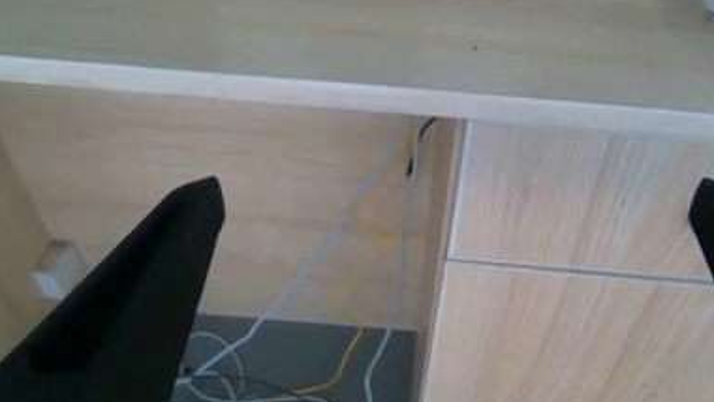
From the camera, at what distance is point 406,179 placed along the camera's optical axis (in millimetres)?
1024

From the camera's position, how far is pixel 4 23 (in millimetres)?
406

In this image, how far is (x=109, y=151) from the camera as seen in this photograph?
1.07 metres

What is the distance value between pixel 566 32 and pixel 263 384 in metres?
1.01

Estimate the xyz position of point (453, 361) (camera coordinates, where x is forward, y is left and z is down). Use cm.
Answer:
(54.1, -8.8, 14.4)

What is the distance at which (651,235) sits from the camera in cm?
40.8

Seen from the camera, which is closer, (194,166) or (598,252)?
(598,252)

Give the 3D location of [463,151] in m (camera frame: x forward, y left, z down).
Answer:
(0.381, -0.067, -0.030)

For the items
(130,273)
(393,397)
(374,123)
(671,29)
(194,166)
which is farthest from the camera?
(393,397)

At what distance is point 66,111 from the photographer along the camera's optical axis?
1.02 meters

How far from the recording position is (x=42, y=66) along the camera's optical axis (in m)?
0.38

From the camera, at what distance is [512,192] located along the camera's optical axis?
39.6 centimetres

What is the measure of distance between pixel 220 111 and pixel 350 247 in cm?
34.6

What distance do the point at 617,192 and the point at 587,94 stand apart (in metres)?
0.07

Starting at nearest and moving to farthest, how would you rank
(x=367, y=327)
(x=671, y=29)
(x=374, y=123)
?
(x=671, y=29)
(x=374, y=123)
(x=367, y=327)

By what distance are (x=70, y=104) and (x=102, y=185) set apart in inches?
6.58

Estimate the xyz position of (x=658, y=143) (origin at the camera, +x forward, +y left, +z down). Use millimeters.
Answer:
(357, -183, -35)

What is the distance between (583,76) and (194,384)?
1.08 metres

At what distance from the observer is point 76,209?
3.857 ft

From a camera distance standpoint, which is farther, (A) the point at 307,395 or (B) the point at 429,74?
(A) the point at 307,395

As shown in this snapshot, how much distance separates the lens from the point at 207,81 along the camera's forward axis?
0.37 metres

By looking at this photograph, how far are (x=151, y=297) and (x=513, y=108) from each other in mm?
286
